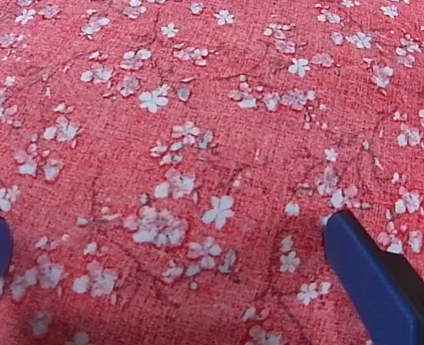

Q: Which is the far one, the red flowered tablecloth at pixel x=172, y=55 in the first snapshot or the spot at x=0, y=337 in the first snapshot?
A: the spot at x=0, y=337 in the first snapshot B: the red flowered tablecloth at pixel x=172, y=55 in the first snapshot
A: B: the red flowered tablecloth at pixel x=172, y=55 in the first snapshot
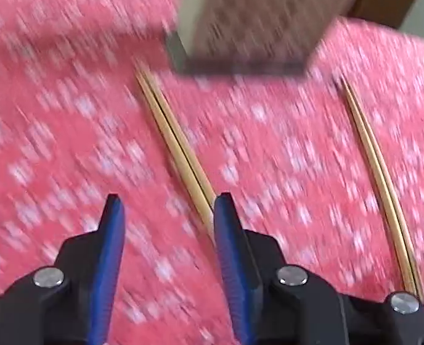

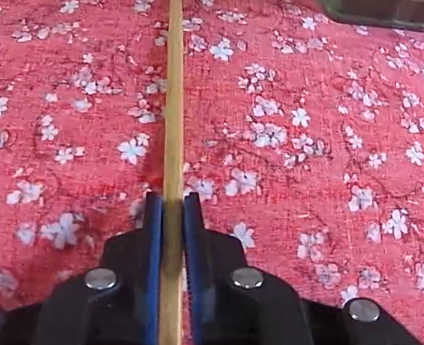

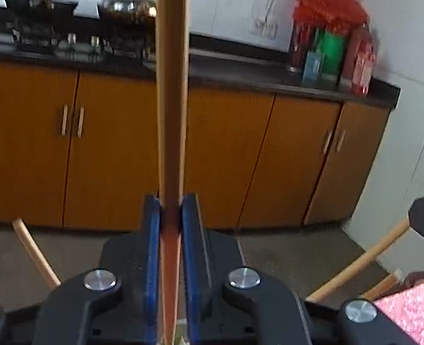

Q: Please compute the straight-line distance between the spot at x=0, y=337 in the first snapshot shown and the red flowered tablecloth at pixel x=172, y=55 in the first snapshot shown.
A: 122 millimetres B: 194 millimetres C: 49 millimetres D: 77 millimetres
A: A: 122 millimetres
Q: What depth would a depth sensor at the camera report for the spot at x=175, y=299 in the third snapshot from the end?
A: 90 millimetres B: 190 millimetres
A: B: 190 millimetres
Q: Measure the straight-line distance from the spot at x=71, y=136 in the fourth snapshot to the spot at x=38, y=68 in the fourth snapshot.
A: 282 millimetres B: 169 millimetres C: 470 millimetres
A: A: 282 millimetres
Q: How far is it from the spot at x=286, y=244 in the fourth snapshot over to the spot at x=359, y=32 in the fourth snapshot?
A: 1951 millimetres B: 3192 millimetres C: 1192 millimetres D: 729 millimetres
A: C: 1192 millimetres
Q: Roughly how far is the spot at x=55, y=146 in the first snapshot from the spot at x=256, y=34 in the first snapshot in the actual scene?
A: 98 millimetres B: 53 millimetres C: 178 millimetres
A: A: 98 millimetres
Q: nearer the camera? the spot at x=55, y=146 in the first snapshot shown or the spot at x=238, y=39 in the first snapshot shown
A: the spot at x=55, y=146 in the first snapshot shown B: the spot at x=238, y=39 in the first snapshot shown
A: A: the spot at x=55, y=146 in the first snapshot shown
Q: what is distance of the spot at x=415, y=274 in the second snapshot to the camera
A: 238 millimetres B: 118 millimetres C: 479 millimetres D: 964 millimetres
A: A: 238 millimetres
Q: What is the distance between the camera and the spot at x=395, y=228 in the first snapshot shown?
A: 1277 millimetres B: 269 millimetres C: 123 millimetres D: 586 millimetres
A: C: 123 millimetres
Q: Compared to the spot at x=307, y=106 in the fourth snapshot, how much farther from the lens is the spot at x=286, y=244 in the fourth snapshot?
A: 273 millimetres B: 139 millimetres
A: A: 273 millimetres
